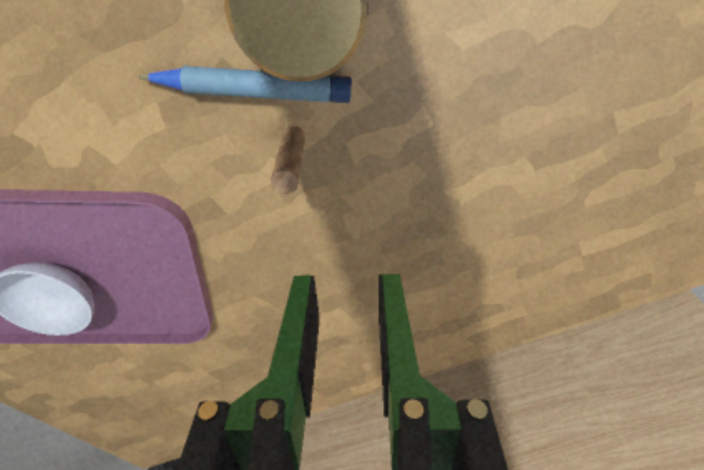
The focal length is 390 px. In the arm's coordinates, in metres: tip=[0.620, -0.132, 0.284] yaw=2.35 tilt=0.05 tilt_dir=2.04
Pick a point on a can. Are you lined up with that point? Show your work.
Can: at (296, 2)
Going straight down, the gripper lands at: (342, 104)
Gap right in the image ≈ -0.023 m
Gap up in the image ≈ 0.076 m
Image right, in the arm's axes = (cos(yaw), sin(yaw)) = (cos(2.35), sin(2.35)) = (-0.703, 0.711)
Image up, in the arm's axes = (-sin(yaw), cos(yaw)) = (-0.711, -0.703)
Move = gap right × image right + gap up × image up = -0.023 × (-0.703, 0.711) + 0.076 × (-0.711, -0.703) = (-0.038, -0.070) m
Target = tip + move = (0.620, -0.132) + (-0.038, -0.070) = (0.582, -0.202) m
Distance to move = √((-0.038)² + (-0.070)²) = 0.080 m
Lined up (within 0.02 m)? 0.080 ≥ 0.02, so no
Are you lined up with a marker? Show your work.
Marker: at (253, 83)
Going straight down, the gripper lands at: (342, 104)
Gap right in the image ≈ -0.060 m
Gap up in the image ≈ 0.024 m
Image right, in the arm's axes = (cos(yaw), sin(yaw)) = (cos(2.35), sin(2.35)) = (-0.703, 0.711)
Image up, in the arm's axes = (-sin(yaw), cos(yaw)) = (-0.711, -0.703)
Move = gap right × image right + gap up × image up = -0.060 × (-0.703, 0.711) + 0.024 × (-0.711, -0.703) = (0.025, -0.060) m
Target = tip + move = (0.620, -0.132) + (0.025, -0.060) = (0.645, -0.192) m
Distance to move = √(0.025² + (-0.060)²) = 0.065 m
Lined up (within 0.02 m)? 0.065 ≥ 0.02, so no
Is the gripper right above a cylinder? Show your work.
Cylinder: at (288, 161)
Going straight down, the gripper lands at: (342, 104)
Gap right in the image ≈ -0.037 m
Gap up in the image ≈ -0.016 m
Image right, in the arm's axes = (cos(yaw), sin(yaw)) = (cos(2.35), sin(2.35)) = (-0.703, 0.711)
Image up, in the arm's axes = (-sin(yaw), cos(yaw)) = (-0.711, -0.703)
Move = gap right × image right + gap up × image up = -0.037 × (-0.703, 0.711) + (-0.016) × (-0.711, -0.703) = (0.037, -0.015) m
Target = tip + move = (0.620, -0.132) + (0.037, -0.015) = (0.657, -0.147) m
Distance to move = √(0.037² + (-0.015)²) = 0.040 m
Lined up (within 0.02 m)? 0.040 ≥ 0.02, so no
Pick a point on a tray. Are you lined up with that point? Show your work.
Tray: at (68, 236)
Going straight down, the gripper lands at: (342, 104)
Gap right in the image ≈ -0.257 m
Gap up in the image ≈ -0.114 m
Image right, in the arm's axes = (cos(yaw), sin(yaw)) = (cos(2.35), sin(2.35)) = (-0.703, 0.711)
Image up, in the arm's axes = (-sin(yaw), cos(yaw)) = (-0.711, -0.703)
Move = gap right × image right + gap up × image up = -0.257 × (-0.703, 0.711) + (-0.114) × (-0.711, -0.703) = (0.262, -0.103) m
Target = tip + move = (0.620, -0.132) + (0.262, -0.103) = (0.882, -0.235) m
Distance to move = √(0.262² + (-0.103)²) = 0.282 m
Lined up (within 0.02 m)? 0.282 ≥ 0.02, so no
